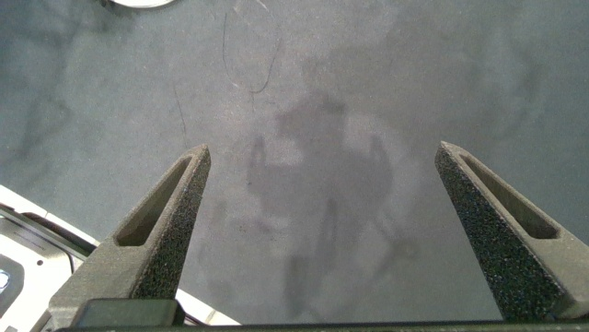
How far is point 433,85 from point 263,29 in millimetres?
151

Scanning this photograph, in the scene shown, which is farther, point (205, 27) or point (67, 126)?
point (67, 126)

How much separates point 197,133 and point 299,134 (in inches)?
3.68

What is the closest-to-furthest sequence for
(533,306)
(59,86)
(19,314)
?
(533,306)
(59,86)
(19,314)

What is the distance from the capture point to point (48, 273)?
36.3 centimetres

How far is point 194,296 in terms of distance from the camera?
1.011ft

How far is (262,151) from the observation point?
0.272 meters

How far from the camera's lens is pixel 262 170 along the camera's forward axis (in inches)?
10.85

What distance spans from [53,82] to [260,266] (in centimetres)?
25.9

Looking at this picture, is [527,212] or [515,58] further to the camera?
[515,58]

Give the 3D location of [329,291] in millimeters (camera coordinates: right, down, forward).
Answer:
(30, 124, 296)

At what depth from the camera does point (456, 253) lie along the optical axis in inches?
10.93

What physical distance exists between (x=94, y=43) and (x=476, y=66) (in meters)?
0.330

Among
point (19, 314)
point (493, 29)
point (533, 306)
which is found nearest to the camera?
point (533, 306)

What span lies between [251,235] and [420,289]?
0.561 feet

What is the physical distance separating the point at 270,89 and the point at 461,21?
0.165 meters

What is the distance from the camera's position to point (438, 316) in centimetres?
29.2

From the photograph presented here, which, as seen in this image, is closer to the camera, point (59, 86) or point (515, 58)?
point (515, 58)

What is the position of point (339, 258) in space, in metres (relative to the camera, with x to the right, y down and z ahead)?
(0.039, 0.089, 0.288)

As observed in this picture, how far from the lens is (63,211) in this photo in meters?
0.299

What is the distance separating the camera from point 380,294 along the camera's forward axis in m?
0.292

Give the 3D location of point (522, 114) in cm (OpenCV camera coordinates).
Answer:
(18.8, -4.3, 24.9)

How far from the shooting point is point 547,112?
0.247 meters
